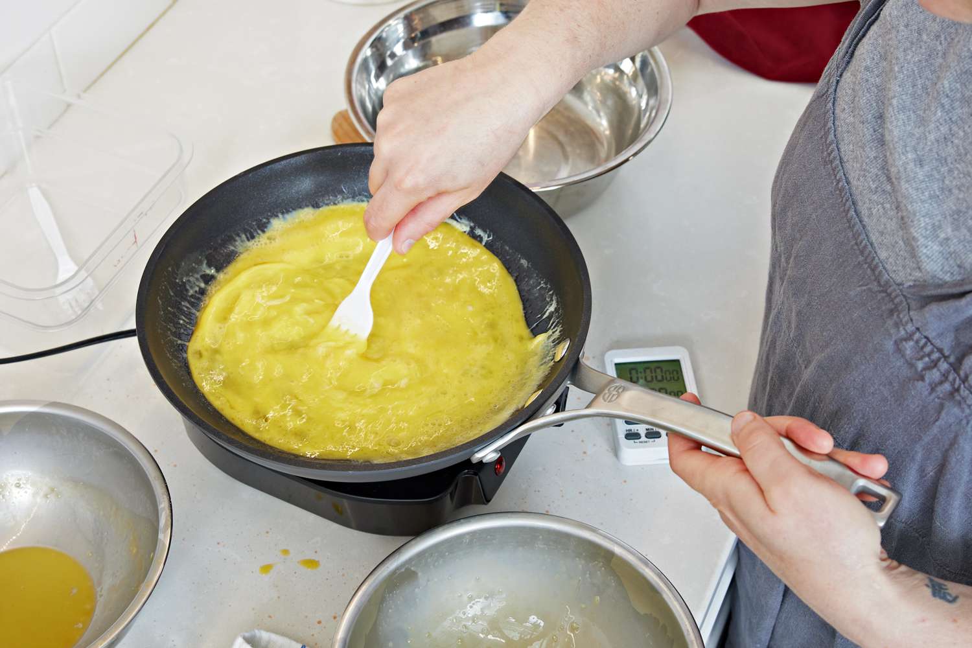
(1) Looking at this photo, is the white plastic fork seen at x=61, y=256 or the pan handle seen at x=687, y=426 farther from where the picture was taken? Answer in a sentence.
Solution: Of the white plastic fork seen at x=61, y=256 and the pan handle seen at x=687, y=426, the one with the larger depth is the white plastic fork.
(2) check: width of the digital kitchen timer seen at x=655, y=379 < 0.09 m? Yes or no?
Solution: Yes
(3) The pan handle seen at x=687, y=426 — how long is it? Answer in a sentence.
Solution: Measured end to end, the pan handle seen at x=687, y=426 is approximately 0.222 m.
